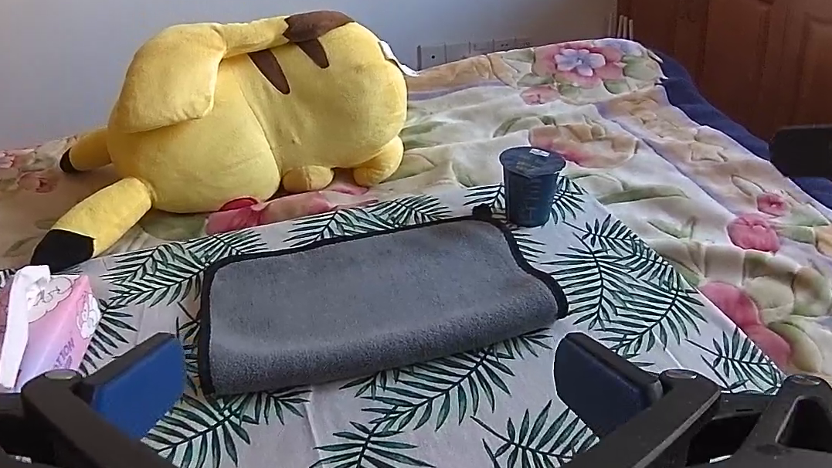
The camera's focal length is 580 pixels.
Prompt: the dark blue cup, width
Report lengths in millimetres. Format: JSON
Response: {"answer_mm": 54}

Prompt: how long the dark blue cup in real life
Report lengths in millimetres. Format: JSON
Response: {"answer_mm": 82}

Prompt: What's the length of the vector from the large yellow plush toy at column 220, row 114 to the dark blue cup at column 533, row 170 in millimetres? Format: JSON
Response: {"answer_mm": 355}

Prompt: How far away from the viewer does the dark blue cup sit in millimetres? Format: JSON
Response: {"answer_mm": 559}

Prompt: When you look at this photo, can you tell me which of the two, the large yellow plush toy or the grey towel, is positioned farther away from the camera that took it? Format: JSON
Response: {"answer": "large yellow plush toy"}

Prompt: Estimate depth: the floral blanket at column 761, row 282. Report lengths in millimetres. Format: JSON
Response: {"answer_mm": 494}

